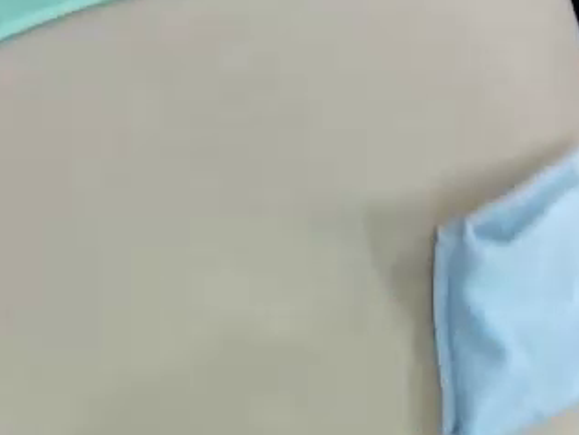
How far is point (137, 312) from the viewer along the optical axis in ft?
1.22

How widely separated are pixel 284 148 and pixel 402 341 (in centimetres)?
15.2

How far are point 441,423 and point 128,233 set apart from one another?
26.0 cm

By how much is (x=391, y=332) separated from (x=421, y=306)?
2.7cm

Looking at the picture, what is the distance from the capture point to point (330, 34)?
40.6cm

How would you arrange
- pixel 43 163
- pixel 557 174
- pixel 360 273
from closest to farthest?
pixel 43 163
pixel 360 273
pixel 557 174

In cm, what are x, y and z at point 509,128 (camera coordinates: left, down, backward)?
(-15.8, -6.7, -46.2)

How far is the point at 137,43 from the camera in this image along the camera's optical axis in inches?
14.32

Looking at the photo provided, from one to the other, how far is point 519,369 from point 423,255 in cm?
11.3

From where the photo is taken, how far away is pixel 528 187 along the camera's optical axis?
44.6cm

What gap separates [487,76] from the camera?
452 millimetres

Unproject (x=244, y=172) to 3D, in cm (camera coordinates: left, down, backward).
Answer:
(2.6, -2.7, -39.1)

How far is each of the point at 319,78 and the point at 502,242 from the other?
16.1cm

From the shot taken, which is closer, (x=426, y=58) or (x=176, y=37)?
(x=176, y=37)

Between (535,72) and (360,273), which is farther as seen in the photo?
(535,72)

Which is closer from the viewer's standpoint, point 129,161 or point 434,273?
point 129,161

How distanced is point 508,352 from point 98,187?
11.58 inches

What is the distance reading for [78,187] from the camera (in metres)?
0.36

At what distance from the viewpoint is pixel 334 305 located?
41.8 centimetres

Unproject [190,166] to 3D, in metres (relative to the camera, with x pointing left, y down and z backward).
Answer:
(0.056, -0.030, -0.379)

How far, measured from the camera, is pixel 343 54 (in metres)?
0.41

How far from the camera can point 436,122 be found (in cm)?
43.8

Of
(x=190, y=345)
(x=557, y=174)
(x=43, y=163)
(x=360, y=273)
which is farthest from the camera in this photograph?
(x=557, y=174)
